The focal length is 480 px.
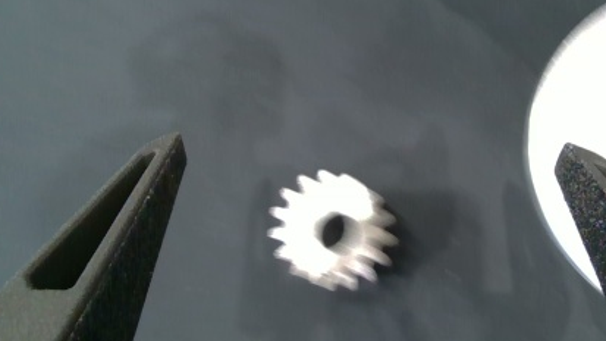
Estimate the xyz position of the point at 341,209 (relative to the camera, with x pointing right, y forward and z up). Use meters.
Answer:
(0.014, 0.176, -0.014)

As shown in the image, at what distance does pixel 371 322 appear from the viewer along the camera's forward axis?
19.5 cm

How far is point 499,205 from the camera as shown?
19.1 cm

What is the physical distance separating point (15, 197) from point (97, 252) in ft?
0.54

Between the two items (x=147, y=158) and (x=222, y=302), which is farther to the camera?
(x=222, y=302)

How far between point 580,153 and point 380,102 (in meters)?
0.10

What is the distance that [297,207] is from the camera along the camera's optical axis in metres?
0.18

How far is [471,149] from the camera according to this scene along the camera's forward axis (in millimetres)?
194

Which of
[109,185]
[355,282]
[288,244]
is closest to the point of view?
[109,185]

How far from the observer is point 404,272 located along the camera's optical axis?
195 mm

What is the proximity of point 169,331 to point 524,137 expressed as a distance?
0.17 meters

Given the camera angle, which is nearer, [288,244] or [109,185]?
[109,185]

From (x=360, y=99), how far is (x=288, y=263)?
2.99 inches

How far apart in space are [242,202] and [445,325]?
9.9 cm

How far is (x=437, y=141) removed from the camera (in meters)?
0.20

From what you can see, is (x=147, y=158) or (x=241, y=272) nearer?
(x=147, y=158)

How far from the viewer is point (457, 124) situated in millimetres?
196

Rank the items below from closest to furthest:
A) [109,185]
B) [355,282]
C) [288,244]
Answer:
1. [109,185]
2. [288,244]
3. [355,282]

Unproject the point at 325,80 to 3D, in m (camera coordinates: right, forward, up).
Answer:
(0.010, 0.205, 0.039)

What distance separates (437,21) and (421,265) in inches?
4.07

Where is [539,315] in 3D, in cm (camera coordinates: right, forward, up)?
(9.5, 18.6, -5.8)

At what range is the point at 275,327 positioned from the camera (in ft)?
0.66

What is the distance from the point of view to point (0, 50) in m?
0.23
